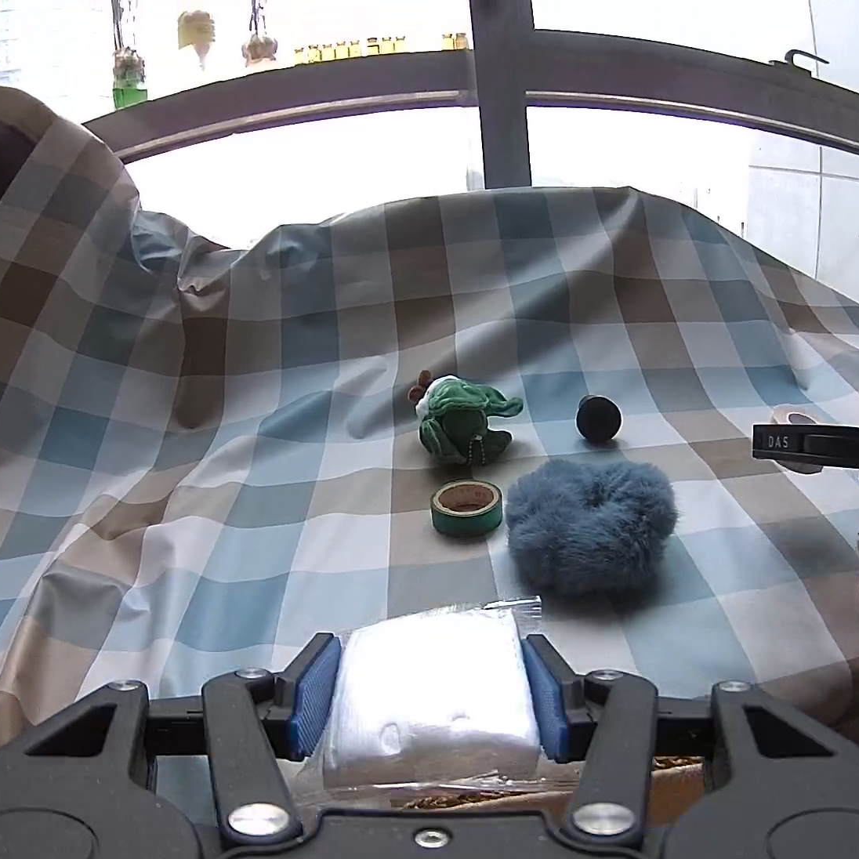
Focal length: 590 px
gripper aperture needed for the fluffy blue scrunchie at x=587, y=528? 96 mm
Kindly provide the distance between the green tape roll at x=461, y=507 and the fluffy blue scrunchie at x=587, y=528. 115 mm
Distance from camera: which is greater, the green plush toy at x=452, y=408 or the fluffy blue scrunchie at x=587, y=528? The green plush toy
